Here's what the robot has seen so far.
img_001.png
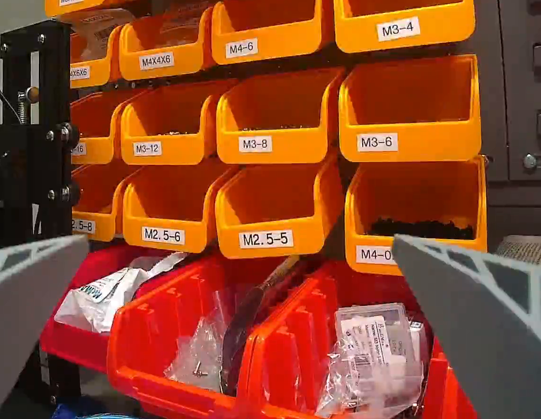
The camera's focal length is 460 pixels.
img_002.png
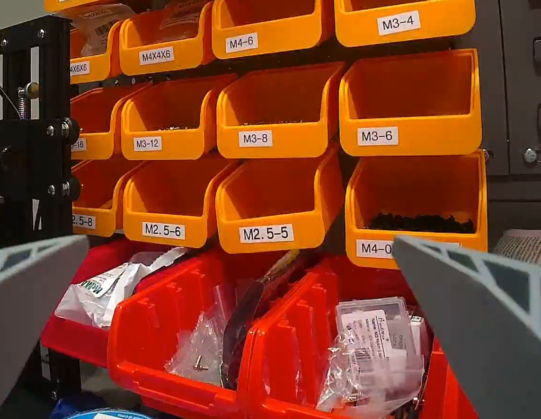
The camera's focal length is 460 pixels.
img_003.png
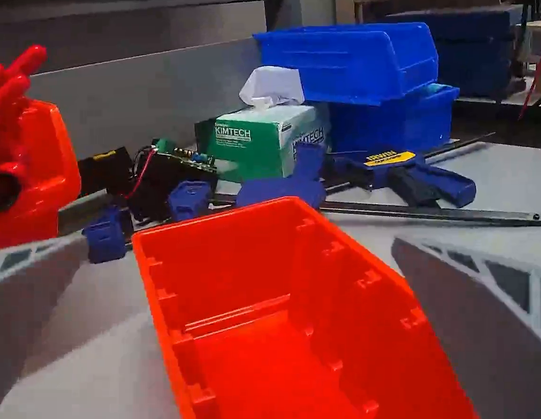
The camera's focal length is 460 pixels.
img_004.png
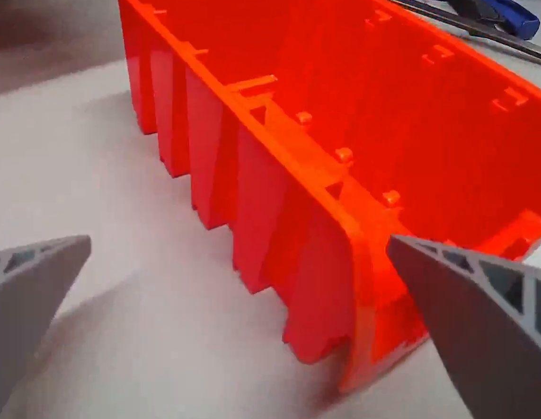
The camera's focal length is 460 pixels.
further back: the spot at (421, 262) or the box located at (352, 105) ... box located at (352, 105)
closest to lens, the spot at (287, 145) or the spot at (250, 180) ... spot at (250, 180)
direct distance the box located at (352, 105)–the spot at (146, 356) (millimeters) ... 133
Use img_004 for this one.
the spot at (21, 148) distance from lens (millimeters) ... 192
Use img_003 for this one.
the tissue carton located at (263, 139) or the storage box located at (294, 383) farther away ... tissue carton
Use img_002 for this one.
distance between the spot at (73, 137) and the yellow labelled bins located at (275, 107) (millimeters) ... 176
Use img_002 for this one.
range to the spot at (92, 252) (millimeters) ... 420
